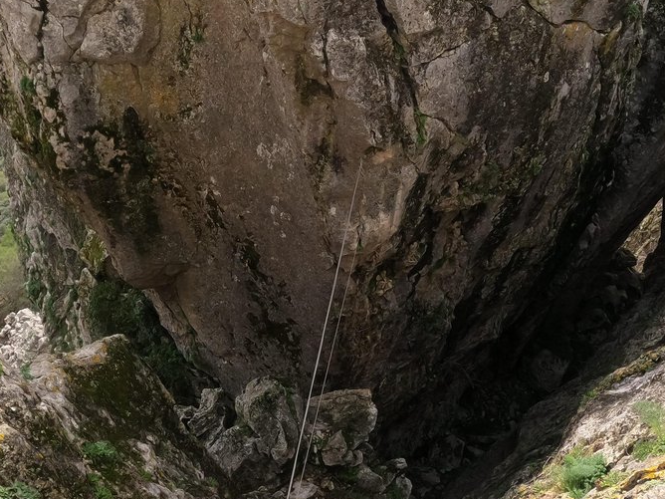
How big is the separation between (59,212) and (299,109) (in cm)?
693

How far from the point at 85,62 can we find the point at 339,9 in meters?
4.26

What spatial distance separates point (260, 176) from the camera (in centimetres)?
1353

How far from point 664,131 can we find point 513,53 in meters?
5.88

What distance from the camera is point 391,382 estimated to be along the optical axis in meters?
16.5

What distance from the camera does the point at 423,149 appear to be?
1228cm

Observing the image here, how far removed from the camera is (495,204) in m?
13.9

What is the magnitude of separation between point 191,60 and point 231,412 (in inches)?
286

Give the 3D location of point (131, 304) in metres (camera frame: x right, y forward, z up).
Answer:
(-4.27, 16.59, -1.18)

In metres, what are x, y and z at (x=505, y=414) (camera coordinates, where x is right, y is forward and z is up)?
(4.22, 18.66, -4.04)

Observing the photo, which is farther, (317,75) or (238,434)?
(238,434)

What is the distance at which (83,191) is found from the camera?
13.8m

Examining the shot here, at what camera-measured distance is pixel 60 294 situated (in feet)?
59.2

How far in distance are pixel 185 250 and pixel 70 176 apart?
98.6 inches

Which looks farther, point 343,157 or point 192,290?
point 192,290

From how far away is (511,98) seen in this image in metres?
12.5

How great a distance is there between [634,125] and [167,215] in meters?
9.67

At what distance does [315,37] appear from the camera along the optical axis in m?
11.3

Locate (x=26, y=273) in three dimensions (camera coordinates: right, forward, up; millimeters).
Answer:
(-7497, 19201, -611)

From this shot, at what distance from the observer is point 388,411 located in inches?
678
